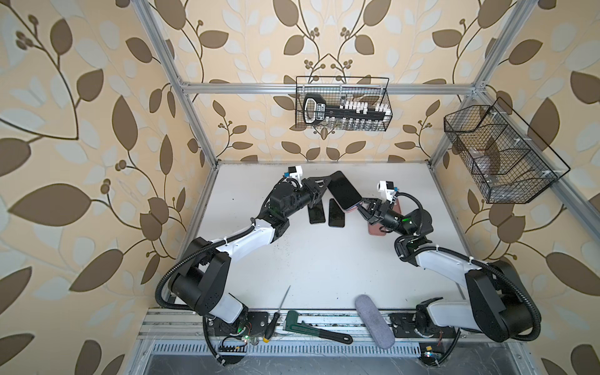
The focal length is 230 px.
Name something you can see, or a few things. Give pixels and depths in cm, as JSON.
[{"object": "grey oblong pouch", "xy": [371, 317], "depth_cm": 73.4}, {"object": "black socket set rail", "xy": [316, 108], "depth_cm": 84.2}]
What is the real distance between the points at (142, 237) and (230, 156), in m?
0.60
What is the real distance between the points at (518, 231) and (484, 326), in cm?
47.3
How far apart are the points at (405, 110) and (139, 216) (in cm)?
110.7
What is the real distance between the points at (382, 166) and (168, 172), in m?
1.01
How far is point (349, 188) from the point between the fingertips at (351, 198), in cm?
3.3
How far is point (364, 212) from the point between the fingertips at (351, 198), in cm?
5.9
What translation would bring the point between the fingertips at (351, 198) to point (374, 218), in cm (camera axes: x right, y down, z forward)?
5.9, 5.5, -5.1
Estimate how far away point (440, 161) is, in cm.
120.8
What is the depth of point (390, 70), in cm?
89.0
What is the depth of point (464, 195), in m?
1.01
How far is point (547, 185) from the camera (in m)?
0.63
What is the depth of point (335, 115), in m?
0.86
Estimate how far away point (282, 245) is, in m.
0.93
